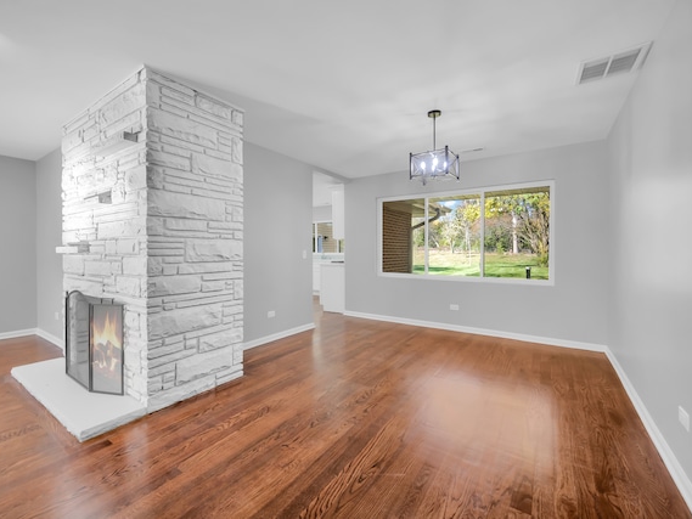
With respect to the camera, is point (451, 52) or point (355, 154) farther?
point (355, 154)

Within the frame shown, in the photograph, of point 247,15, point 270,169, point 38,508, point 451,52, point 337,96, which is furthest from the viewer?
point 270,169

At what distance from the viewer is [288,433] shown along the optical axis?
215cm

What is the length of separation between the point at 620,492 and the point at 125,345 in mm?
3346

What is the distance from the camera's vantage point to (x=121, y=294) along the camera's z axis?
2562 millimetres

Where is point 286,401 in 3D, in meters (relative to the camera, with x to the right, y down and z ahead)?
(-0.49, 1.17, 2.60)

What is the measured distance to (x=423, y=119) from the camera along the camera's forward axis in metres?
3.42

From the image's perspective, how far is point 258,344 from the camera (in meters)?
4.11

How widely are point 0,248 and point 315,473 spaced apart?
554 centimetres

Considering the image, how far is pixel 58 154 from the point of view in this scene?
4.12 metres

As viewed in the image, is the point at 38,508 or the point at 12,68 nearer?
the point at 38,508

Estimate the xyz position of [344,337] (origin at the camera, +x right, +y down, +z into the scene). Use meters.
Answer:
(-0.02, 1.12, 4.57)

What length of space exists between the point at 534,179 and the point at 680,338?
318 cm

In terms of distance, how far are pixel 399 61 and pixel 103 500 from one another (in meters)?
3.22

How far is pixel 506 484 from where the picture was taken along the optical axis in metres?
1.72

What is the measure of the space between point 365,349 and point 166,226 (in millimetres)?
2669

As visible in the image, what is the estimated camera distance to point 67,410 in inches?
88.5

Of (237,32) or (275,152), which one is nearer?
(237,32)

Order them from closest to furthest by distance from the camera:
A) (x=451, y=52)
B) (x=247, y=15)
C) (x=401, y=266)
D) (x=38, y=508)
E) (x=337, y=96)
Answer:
(x=38, y=508)
(x=247, y=15)
(x=451, y=52)
(x=337, y=96)
(x=401, y=266)

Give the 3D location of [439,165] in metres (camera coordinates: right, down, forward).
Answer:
(0.89, -0.90, 3.09)

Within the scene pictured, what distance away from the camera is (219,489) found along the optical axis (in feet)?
5.36

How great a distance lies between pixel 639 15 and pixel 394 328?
13.7ft

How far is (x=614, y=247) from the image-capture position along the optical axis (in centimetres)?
358
